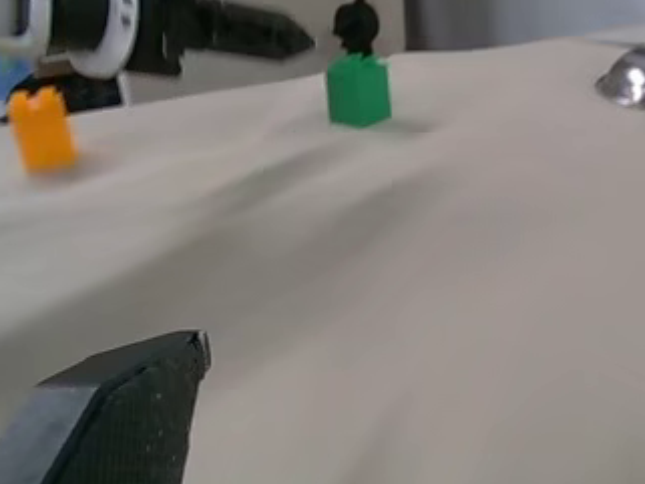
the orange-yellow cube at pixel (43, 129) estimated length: 2 inches
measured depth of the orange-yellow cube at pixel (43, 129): 19 inches
